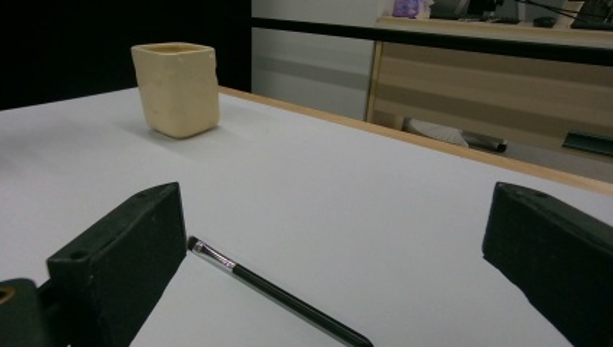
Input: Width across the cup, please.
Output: Roughly 96 millimetres.
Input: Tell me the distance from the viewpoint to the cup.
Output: Roughly 364 millimetres.
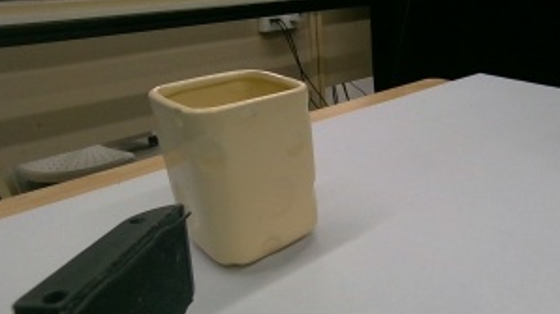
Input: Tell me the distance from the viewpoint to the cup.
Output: Roughly 223 millimetres.
